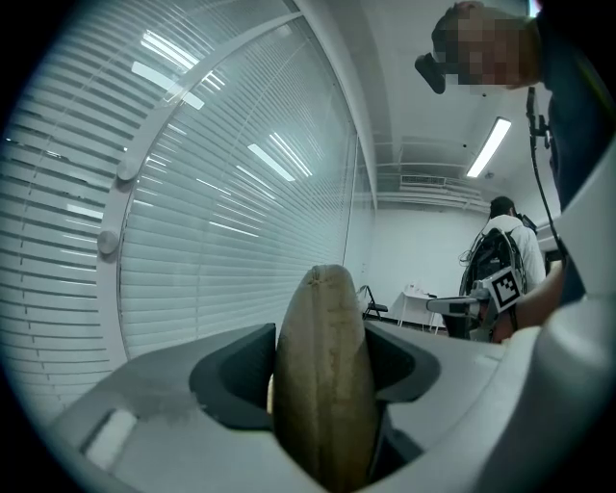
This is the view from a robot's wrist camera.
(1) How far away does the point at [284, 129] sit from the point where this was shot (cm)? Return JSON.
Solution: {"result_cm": 38}
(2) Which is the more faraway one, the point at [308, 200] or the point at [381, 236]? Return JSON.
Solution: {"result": "point at [381, 236]"}
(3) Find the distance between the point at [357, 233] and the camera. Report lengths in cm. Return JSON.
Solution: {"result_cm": 142}
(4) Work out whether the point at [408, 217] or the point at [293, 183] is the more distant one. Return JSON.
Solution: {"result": "point at [408, 217]"}
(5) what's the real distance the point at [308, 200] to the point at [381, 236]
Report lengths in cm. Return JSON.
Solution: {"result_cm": 288}
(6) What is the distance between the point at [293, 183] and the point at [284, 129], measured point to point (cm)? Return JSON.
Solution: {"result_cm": 18}
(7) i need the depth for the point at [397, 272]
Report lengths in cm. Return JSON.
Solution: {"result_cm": 280}
